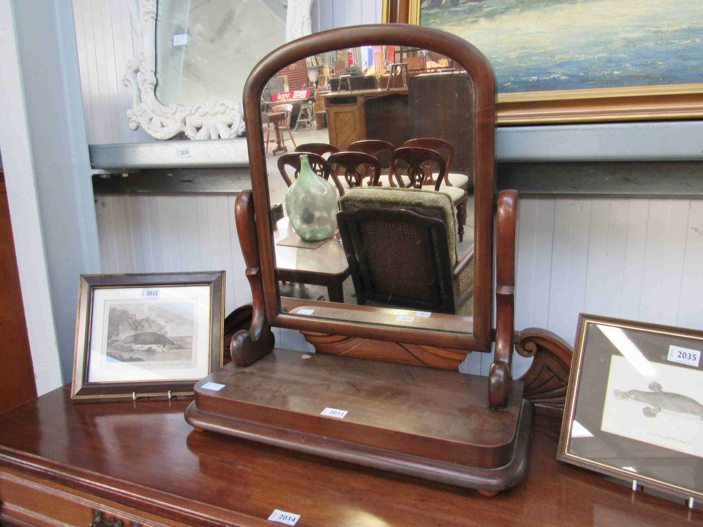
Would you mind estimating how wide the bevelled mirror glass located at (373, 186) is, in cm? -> 35.5
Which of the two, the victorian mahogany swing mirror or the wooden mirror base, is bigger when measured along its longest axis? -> victorian mahogany swing mirror
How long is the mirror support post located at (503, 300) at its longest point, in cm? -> 35.3
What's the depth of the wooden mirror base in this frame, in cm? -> 113.1
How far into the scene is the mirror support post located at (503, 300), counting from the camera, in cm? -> 114.3
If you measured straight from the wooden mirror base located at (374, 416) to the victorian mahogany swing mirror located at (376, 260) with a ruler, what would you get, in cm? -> 28.3
